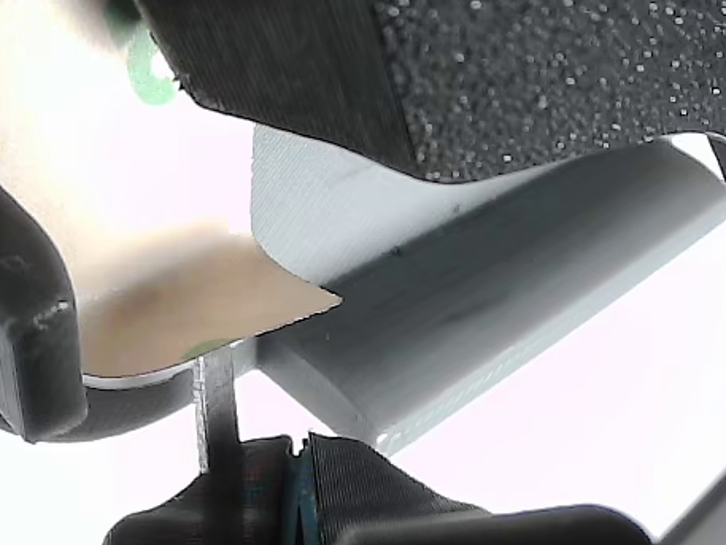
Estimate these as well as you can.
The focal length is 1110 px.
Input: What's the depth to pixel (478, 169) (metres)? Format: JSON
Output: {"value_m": 0.083}
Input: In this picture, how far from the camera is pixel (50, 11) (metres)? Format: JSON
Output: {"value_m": 0.086}
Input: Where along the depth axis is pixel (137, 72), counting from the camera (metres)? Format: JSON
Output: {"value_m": 0.097}
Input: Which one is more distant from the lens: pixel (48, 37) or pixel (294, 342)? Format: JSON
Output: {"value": "pixel (294, 342)"}
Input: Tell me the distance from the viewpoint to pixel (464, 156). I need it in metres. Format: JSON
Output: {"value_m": 0.081}
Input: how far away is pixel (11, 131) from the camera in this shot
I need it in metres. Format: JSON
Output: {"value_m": 0.090}
